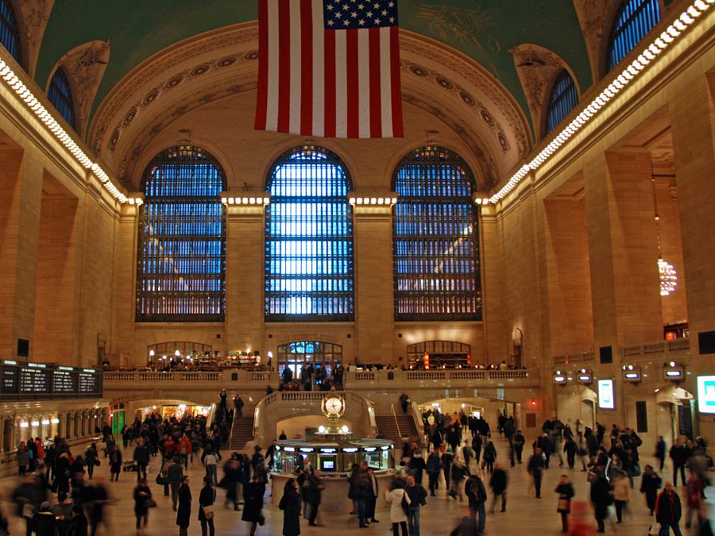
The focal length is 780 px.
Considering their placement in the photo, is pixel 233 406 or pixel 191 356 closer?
pixel 233 406

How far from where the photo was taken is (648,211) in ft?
93.4

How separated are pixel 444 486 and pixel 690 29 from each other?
14232mm

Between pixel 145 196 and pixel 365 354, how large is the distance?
14.7 m

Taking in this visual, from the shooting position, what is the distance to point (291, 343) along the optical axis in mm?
41618

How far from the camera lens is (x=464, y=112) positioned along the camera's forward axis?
133 ft

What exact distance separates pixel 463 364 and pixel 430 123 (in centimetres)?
1330

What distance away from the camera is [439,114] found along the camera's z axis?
42825 mm

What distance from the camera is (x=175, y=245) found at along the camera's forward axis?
138ft

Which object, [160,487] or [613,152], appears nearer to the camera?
[160,487]

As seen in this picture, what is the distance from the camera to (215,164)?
140 feet

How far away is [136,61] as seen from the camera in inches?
1286

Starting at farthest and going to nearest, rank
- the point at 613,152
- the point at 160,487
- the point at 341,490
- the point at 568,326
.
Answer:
1. the point at 568,326
2. the point at 613,152
3. the point at 160,487
4. the point at 341,490

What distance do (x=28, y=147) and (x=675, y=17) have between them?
21.1m

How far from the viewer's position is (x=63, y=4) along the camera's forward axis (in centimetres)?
2600

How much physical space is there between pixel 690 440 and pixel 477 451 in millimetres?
5821

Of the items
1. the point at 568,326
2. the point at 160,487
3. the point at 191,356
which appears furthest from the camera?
the point at 191,356

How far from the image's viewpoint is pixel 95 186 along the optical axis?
114ft

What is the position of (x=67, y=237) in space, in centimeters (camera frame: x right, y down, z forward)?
(-1234, -132, 3262)

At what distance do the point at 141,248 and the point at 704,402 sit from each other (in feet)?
97.1

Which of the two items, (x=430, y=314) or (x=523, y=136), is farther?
(x=430, y=314)

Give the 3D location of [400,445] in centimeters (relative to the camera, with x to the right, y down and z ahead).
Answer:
(143, 592, 2631)

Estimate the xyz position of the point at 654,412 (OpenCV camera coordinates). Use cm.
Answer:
(932, 455, 2521)
